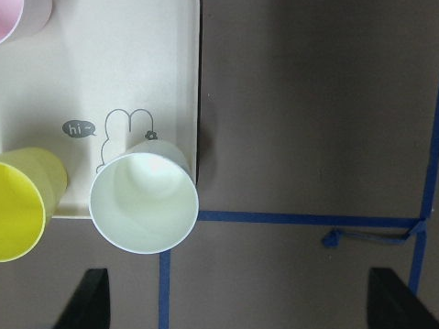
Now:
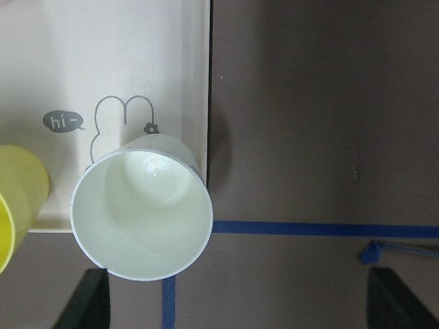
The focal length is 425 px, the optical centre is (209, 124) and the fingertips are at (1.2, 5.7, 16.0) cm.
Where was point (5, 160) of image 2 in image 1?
[36, 160]
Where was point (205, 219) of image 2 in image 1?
[192, 208]
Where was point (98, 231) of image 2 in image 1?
[109, 216]
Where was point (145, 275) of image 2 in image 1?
[144, 249]
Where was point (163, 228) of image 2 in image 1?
[160, 215]
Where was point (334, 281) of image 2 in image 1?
[302, 262]
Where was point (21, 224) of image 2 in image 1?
[48, 212]
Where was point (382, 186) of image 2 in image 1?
[341, 184]
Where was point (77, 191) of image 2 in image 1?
[93, 186]
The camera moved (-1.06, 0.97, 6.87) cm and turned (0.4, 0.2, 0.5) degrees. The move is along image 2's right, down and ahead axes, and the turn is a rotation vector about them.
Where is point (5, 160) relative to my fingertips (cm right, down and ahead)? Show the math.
Match in image 1: (36, 160)
Lens distortion: small
With the camera's turn undone = (36, 160) rotated by (-0.4, -0.2, -0.5) degrees = (34, 165)
Disparity in x = 34 - 5 = 29 px
Pixels from centre = 34 - 209 = -175 px
Depth = (focal length * move right - pixels from centre * move ahead) / disparity = (425 * (-1.06) - (-175) * 6.87) / 29 = (-450.5 - (-1202.25)) / 29 = 751.75 / 29 = 25.9 cm
Right of the camera = (x - centre x) * depth / focal length = (5 - 209) * 25.9 / 425 = -12.4 cm
Down from the camera = (y - centre y) * depth / focal length = (160 - 124) * 25.9 / 425 = 2.2 cm
Offset = (right, down, depth) - fingertips = (-12.4, 2.2, 25.9) - (1.2, 5.7, 16.0) = (-13.6, -3.5, 9.9) cm
Between the fingers? no
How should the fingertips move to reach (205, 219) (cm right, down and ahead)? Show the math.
Match in image 1: (192, 208)
Lens distortion: small, but the parallax is too slight for a reliable depth
Depth by eye ≈ 24.0 cm
Right of the camera = (x - centre x) * depth / focal length = (205 - 209) * 24.0 / 425 = -0.2 cm
Down from the camera = (y - centre y) * depth / focal length = (219 - 124) * 24.0 / 425 = 5.4 cm
Offset = (right, down, depth) - fingertips = (-0.2, 5.4, 24.0) - (1.2, 5.7, 16.0) = (-1.4, -0.3, 8.0) cm
Between the fingers? no
